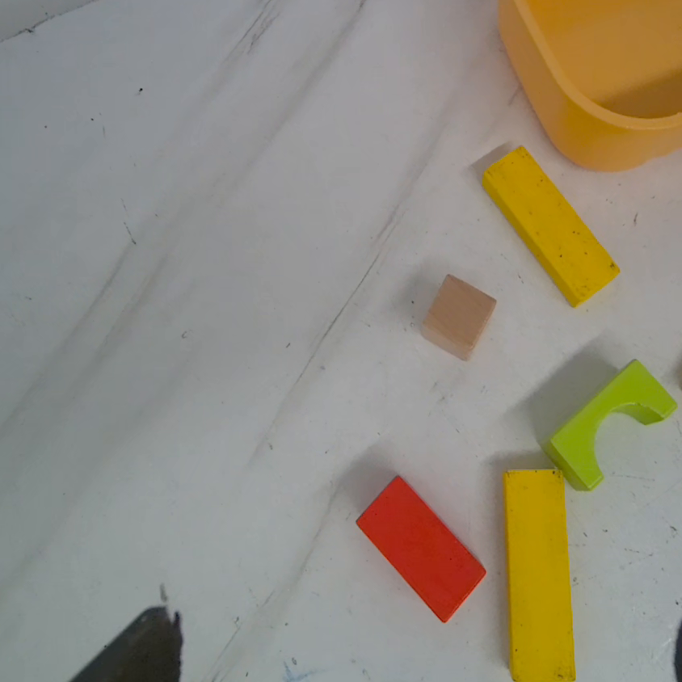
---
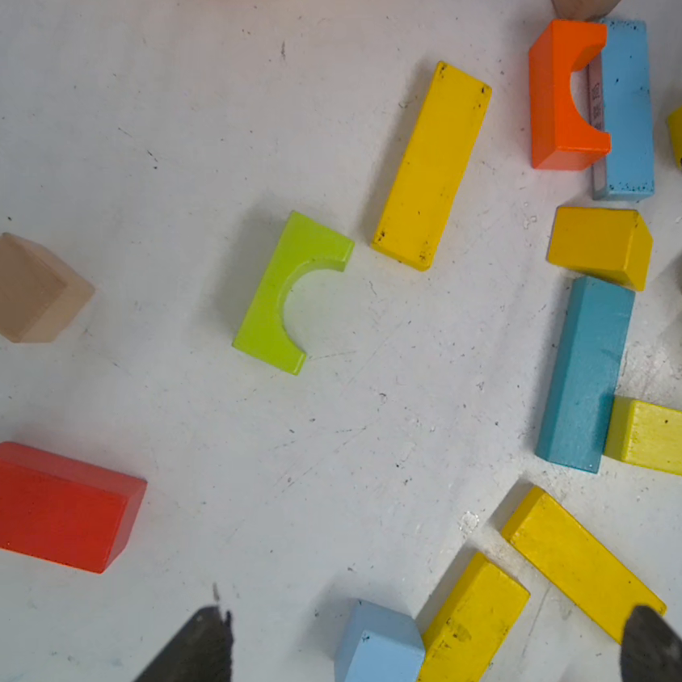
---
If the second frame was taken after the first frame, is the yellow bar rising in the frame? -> Yes
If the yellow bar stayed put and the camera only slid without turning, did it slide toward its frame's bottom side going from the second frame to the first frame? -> No
